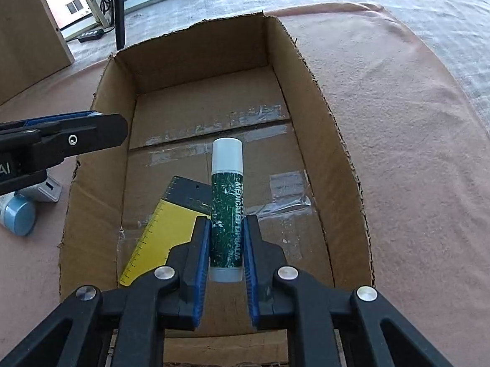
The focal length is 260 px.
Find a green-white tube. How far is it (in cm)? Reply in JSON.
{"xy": [227, 151], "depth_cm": 12.6}
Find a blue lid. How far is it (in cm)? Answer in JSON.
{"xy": [19, 213], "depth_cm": 20.1}
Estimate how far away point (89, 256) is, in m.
0.148
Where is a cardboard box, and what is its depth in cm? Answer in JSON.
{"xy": [202, 83], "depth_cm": 26.5}
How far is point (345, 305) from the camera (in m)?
0.064
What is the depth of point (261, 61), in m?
0.254
